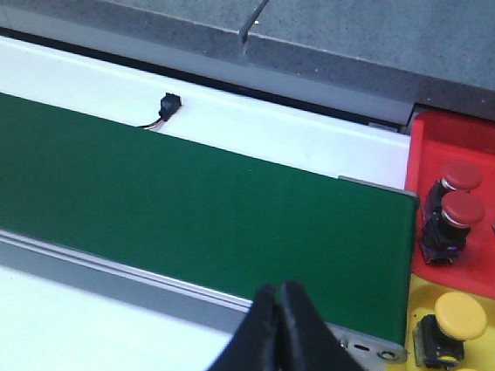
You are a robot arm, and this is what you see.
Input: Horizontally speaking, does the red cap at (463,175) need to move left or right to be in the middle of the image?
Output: Left
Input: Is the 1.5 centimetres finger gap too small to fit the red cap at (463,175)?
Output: Yes
